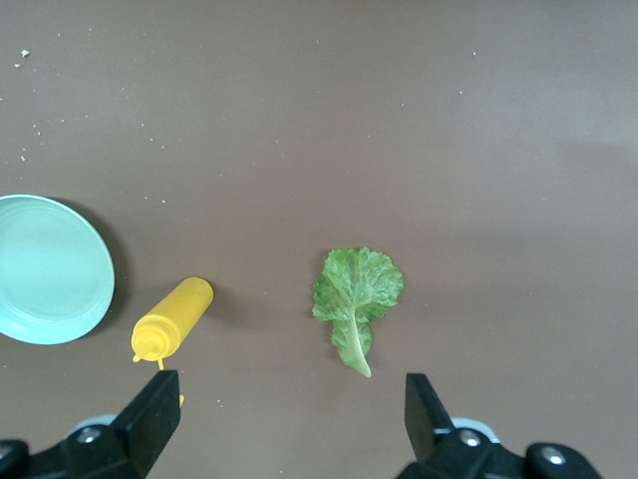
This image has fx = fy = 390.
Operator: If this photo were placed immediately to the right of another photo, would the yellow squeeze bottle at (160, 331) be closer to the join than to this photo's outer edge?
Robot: yes
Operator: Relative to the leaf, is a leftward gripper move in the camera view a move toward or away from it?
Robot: away from
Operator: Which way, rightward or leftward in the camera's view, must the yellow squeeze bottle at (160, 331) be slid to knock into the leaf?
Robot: rightward
